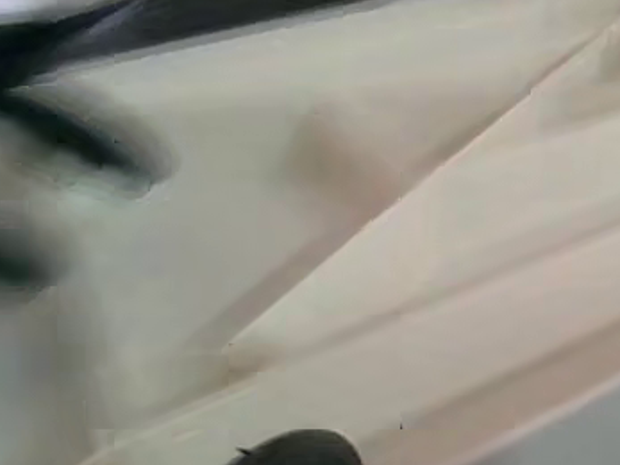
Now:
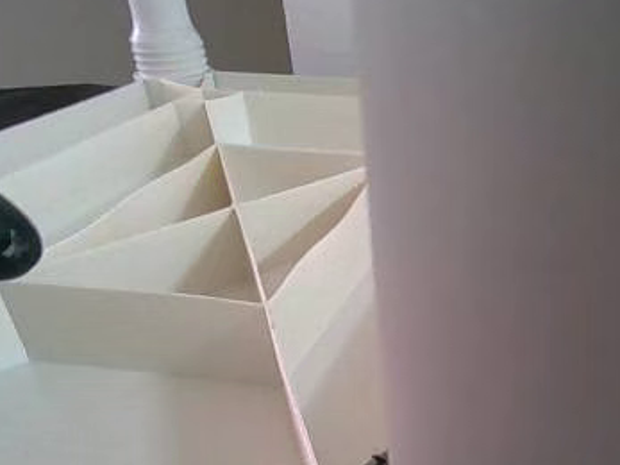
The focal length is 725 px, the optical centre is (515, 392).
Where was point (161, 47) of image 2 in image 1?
out of view
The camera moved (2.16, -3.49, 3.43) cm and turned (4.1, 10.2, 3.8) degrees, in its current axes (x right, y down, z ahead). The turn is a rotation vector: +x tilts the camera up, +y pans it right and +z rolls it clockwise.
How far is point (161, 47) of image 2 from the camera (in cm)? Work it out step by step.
Match in image 1: out of view, so can't triangulate
Depth ≈ 41.9 cm
